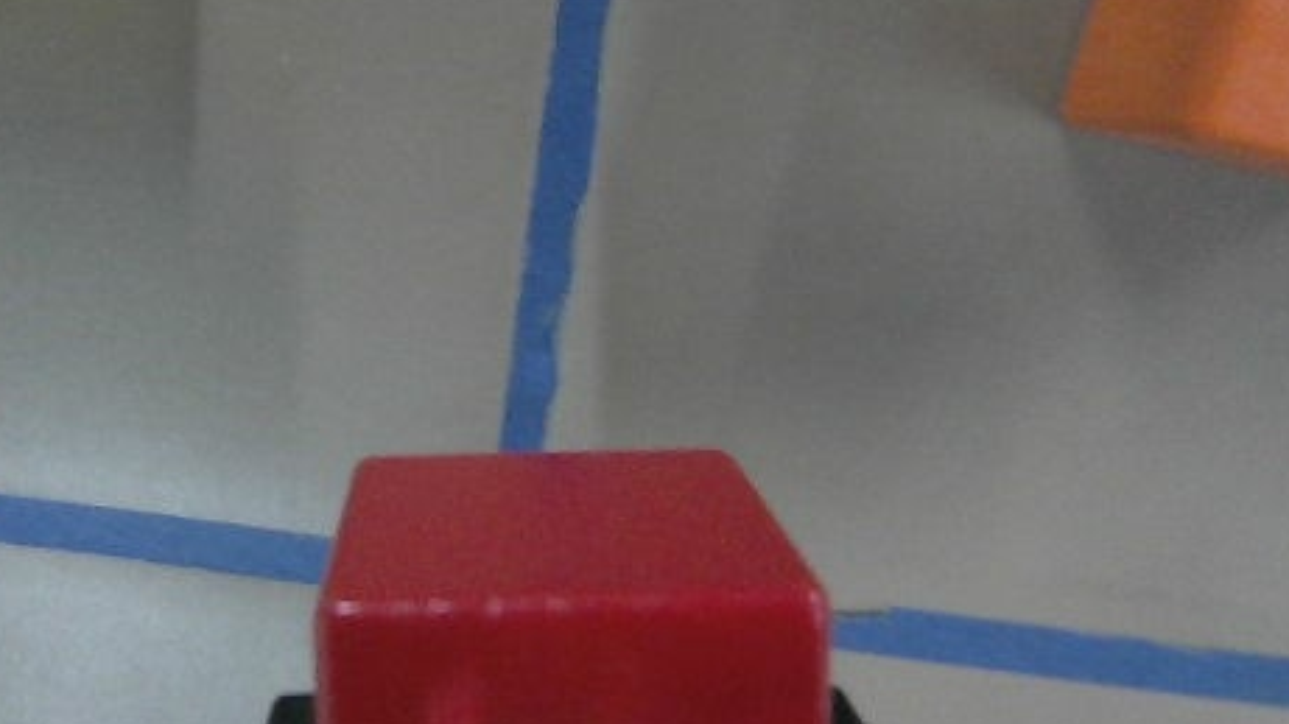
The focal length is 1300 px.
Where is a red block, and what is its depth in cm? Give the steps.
Position in the image: (574, 705)
Edge pixels: (320, 708), (826, 708)
Apparent span = 826 - 320 = 506 px
Real span: about 5.0 cm
Distance from the camera = focal length * real span / apparent span = 1300 * 5.0 / 506 = 12.8 cm
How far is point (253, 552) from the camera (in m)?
0.249
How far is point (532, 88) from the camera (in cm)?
23.1
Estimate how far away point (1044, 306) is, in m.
0.231
